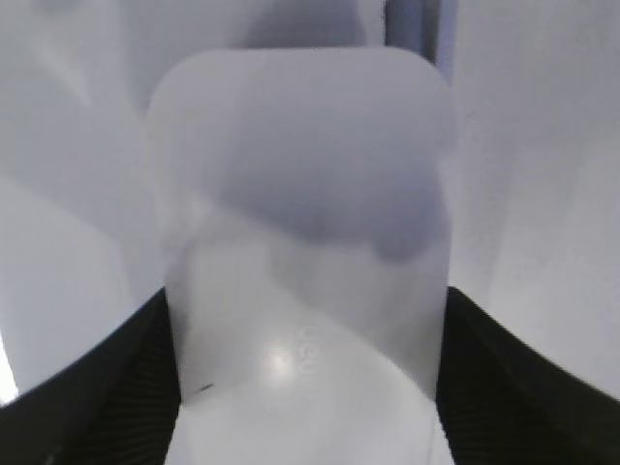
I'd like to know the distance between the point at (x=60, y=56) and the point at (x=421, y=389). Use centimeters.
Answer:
Around 12.0 centimeters.
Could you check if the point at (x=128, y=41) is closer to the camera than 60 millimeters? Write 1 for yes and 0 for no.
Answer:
0
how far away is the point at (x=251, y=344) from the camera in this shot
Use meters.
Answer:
0.107 meters or so.
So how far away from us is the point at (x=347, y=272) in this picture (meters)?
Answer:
That's 0.102 meters.
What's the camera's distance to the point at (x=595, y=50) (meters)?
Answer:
The camera is 0.133 meters from the point at (x=595, y=50).
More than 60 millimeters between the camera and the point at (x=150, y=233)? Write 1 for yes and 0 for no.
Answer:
1
